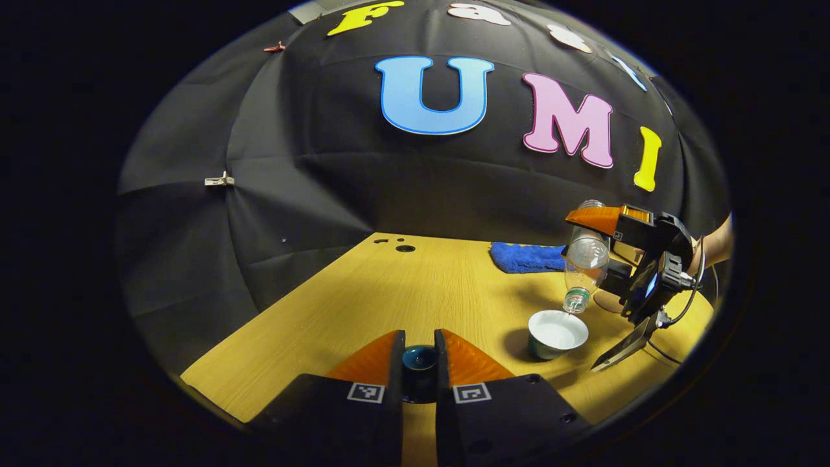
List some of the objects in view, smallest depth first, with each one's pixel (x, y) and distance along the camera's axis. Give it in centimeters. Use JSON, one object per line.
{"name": "blue letter U", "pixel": [402, 106], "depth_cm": 45.7}
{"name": "blue towel", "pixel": [513, 258], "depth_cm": 46.8}

